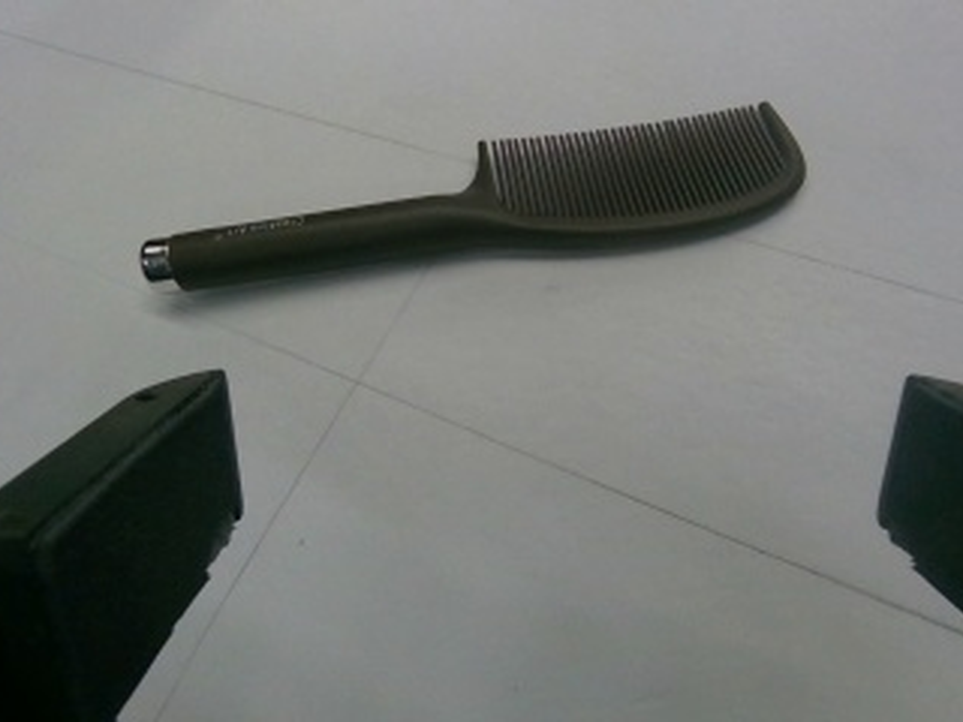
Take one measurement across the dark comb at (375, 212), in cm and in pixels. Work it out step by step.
True size ~ 21.7 cm
Edges: (142, 245), (801, 154)
Size in the image = sqrt((801 - 142)**2 + (245 - 154)**2) = 665 px
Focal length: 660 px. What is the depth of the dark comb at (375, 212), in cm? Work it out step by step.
Distance = focal length * true size / size in the image = 660 * 21.7 / 665 = 21.5 cm
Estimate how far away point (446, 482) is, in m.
0.18
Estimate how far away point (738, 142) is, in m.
0.22
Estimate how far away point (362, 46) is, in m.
0.28
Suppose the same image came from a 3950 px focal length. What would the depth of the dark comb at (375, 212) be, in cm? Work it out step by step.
Distance = focal length * true size / size in the image = 3950 * 21.7 / 665 = 128.9 cm
